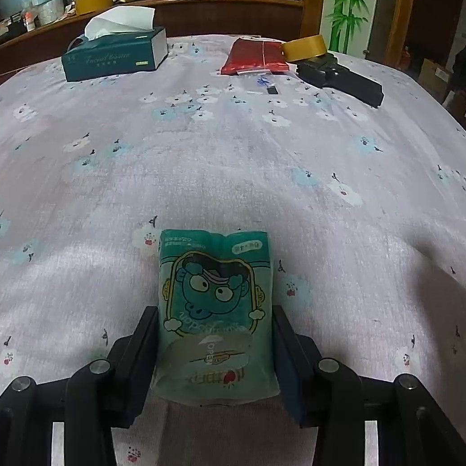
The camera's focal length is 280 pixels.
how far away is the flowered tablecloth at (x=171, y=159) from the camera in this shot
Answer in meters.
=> about 0.198 m
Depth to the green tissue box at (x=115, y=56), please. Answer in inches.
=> about 11.8 in
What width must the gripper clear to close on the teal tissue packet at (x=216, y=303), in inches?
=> about 1.8 in
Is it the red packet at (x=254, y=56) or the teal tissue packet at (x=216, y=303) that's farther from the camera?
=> the red packet
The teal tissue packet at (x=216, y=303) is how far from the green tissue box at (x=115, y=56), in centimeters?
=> about 36.5 cm
